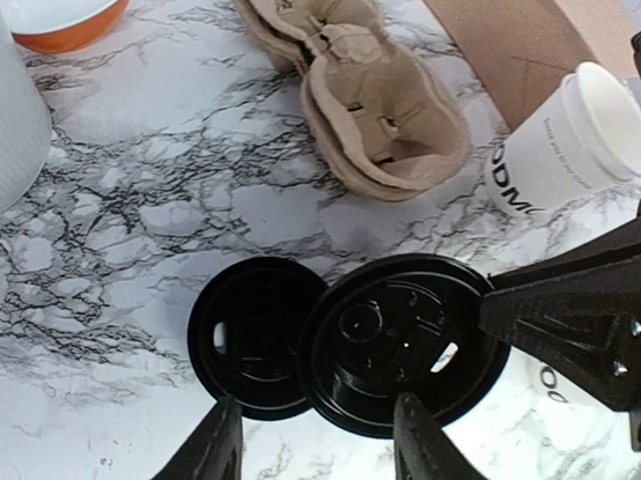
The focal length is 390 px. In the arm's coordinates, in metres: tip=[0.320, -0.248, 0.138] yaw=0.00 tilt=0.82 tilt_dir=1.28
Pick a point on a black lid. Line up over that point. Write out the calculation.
Black lid: at (249, 315)
Spot straight below the gripper: (253, 377)
Gap right in the image ~ -0.002 m
Gap up in the image ~ 0.036 m
Image right, in the arm's axes = (cos(yaw), sin(yaw)) = (cos(0.00), sin(0.00)) = (1.000, 0.000)
Image up, in the arm's axes = (-sin(yaw), cos(yaw)) = (0.000, 1.000)
Move = gap right * image right + gap up * image up = -0.002 * (1.000, 0.000) + 0.036 * (0.000, 1.000) = (-0.002, 0.036) m
Goal = tip + move = (0.320, -0.248) + (-0.002, 0.036) = (0.318, -0.212) m
Distance to move = sqrt((-0.002)**2 + 0.036**2) = 0.036 m
Lined up to begin with (within 0.02 m)? 0.036 >= 0.02, so no
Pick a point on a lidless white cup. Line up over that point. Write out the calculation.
Lidless white cup: at (586, 144)
Spot straight below the gripper: (253, 377)
Gap right in the image ~ 0.183 m
Gap up in the image ~ 0.125 m
Image right, in the arm's axes = (cos(yaw), sin(yaw)) = (cos(0.00), sin(0.00)) = (1.000, 0.000)
Image up, in the arm's axes = (-sin(yaw), cos(yaw)) = (0.000, 1.000)
Move = gap right * image right + gap up * image up = 0.183 * (1.000, 0.000) + 0.125 * (0.000, 1.000) = (0.183, 0.125) m
Goal = tip + move = (0.320, -0.248) + (0.183, 0.125) = (0.503, -0.123) m
Distance to move = sqrt(0.183**2 + 0.125**2) = 0.222 m
Lined up to begin with (within 0.02 m)? 0.222 >= 0.02, so no
